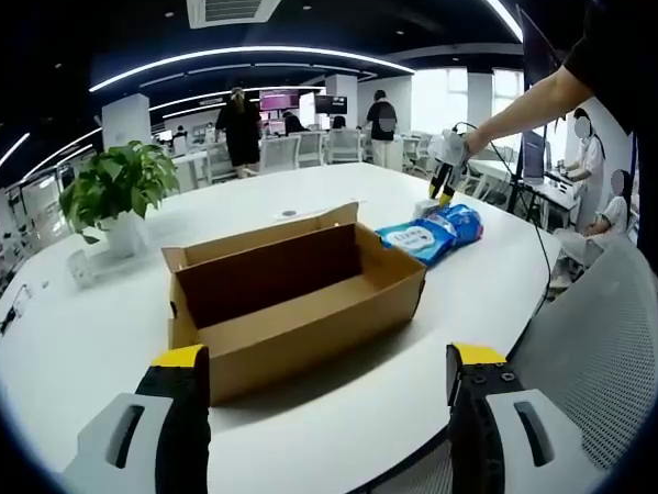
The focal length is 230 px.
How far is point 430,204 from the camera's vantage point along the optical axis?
53.3cm

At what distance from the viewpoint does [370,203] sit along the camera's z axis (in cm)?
69.8

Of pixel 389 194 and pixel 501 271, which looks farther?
pixel 389 194

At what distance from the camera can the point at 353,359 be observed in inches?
9.97

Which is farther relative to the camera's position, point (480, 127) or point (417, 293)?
point (480, 127)

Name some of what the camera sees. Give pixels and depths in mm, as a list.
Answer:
- opened shoe box (294, 295): 351 mm

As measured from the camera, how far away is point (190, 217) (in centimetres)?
65.6

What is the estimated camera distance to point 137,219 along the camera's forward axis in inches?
17.50

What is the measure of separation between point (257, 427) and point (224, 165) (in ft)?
10.52

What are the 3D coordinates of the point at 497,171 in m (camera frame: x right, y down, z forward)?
(1.577, -0.702, 1.674)

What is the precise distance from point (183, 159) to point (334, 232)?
3.27 metres

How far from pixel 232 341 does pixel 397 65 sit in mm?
6245

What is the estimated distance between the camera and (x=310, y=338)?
20.4 cm

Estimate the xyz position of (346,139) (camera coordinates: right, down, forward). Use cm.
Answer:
(26.7, -162.7, 326.2)

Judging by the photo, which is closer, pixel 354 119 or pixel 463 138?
pixel 463 138

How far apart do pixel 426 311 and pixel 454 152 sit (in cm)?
33.0

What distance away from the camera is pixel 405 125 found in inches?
207.81

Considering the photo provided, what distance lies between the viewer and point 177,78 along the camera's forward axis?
3.38 meters
